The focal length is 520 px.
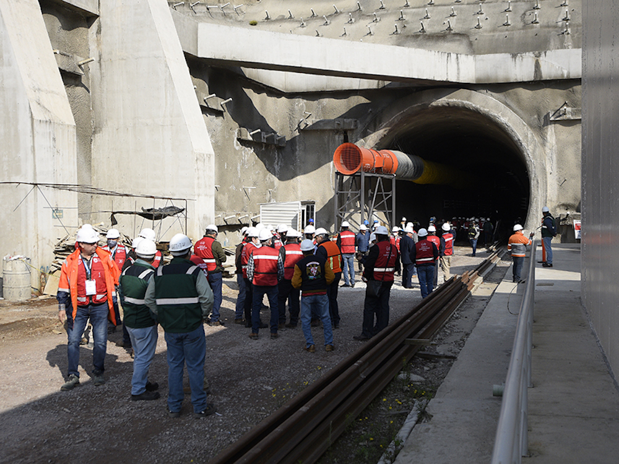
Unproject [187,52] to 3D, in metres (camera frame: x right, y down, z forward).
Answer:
(-4.51, -6.64, 19.23)

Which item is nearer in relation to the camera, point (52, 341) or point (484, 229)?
point (52, 341)

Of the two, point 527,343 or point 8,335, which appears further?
point 8,335

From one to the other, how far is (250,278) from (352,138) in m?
16.2

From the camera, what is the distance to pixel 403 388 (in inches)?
265

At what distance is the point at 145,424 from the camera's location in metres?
5.49

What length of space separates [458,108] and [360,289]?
39.7 feet

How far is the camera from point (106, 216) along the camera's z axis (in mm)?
17625

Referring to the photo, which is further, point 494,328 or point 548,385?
point 494,328

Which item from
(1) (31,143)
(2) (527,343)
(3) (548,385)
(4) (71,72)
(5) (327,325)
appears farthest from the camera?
(4) (71,72)

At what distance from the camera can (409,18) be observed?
24734 mm

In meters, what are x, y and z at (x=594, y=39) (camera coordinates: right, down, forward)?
(3.71, -2.51, 6.75)

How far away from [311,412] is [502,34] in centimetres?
2293

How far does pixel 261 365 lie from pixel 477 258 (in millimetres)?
18685

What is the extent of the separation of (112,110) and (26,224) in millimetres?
5591

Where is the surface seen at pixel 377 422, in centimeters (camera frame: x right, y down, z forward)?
(75, 209, 569)

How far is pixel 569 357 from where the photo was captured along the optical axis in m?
6.23

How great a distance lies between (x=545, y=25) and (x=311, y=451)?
77.9 ft

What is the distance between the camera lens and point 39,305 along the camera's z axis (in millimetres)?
12203

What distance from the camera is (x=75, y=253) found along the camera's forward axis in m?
6.69

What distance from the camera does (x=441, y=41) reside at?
79.3ft

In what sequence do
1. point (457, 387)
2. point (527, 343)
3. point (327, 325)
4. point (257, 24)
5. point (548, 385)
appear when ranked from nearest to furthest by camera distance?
point (527, 343) < point (548, 385) < point (457, 387) < point (327, 325) < point (257, 24)

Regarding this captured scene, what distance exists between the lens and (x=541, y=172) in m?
22.3
